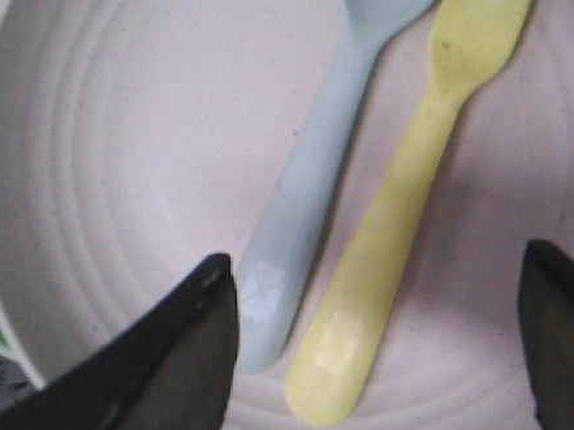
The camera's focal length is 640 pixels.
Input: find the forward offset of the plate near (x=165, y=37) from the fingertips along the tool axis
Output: The plate: 100 mm.
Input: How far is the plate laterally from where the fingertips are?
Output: Close to 69 mm left.
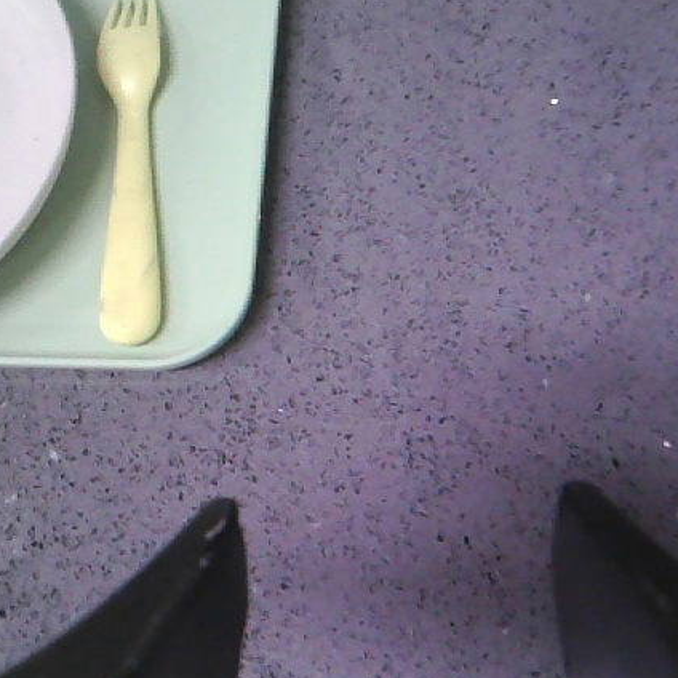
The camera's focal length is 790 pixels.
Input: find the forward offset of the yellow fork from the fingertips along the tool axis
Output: The yellow fork: 257 mm.
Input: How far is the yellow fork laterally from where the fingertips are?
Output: Close to 115 mm left.
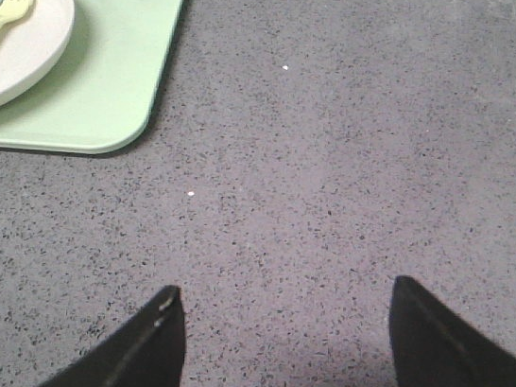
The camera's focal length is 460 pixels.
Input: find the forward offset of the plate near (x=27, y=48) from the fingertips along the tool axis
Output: The plate near (x=27, y=48): 293 mm.
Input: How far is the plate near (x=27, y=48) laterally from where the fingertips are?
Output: Close to 211 mm left.
